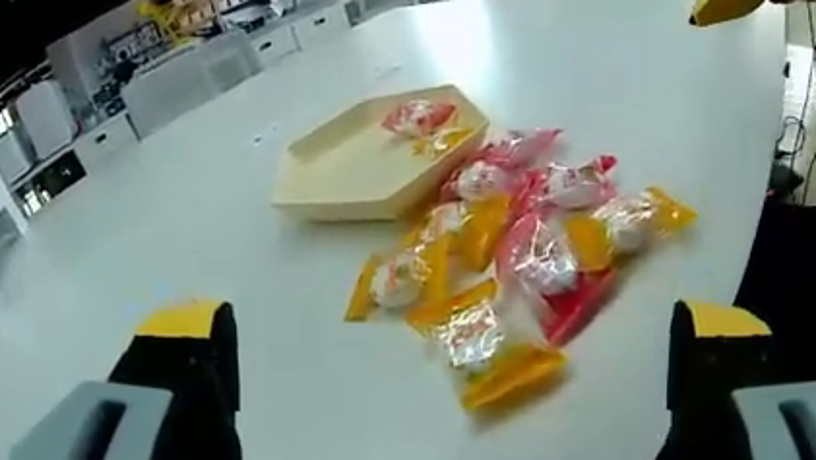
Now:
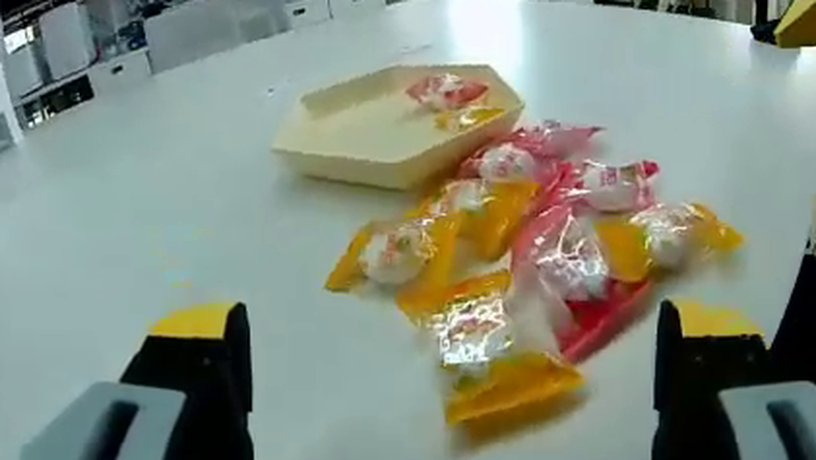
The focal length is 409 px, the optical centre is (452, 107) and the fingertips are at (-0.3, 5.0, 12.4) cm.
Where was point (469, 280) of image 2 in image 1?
[463, 292]
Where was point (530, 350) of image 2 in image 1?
[520, 342]
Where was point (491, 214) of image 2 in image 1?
[472, 231]
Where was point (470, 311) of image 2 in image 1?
[465, 318]
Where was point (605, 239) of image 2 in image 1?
[573, 237]
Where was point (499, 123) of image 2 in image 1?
[469, 143]
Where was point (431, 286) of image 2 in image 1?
[431, 302]
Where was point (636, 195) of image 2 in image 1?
[598, 189]
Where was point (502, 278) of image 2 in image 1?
[490, 286]
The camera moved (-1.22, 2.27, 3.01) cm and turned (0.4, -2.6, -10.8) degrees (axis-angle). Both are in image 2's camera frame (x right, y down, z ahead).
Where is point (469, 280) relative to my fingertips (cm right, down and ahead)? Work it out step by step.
In image 1: (463, 292)
Lens distortion: too large to triangulate
Depth by eye ~ 16.6 cm
Right of the camera ~ 0.8 cm
Down from the camera ~ 7.5 cm
Offset = (right, down, depth) - fingertips = (0.8, 7.5, 16.6) - (-0.3, 5.0, 12.4) = (1.1, 2.5, 4.2) cm
Would the fingertips close on that exact spot? no
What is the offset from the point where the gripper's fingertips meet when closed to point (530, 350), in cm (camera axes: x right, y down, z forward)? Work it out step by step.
In image 1: (520, 342)
Lens distortion: too large to triangulate
Depth by eye ~ 13.0 cm
Right of the camera ~ 2.9 cm
Down from the camera ~ 9.0 cm
Offset = (right, down, depth) - fingertips = (2.9, 9.0, 13.0) - (-0.3, 5.0, 12.4) = (3.2, 4.0, 0.6) cm
Would the fingertips close on that exact spot? no
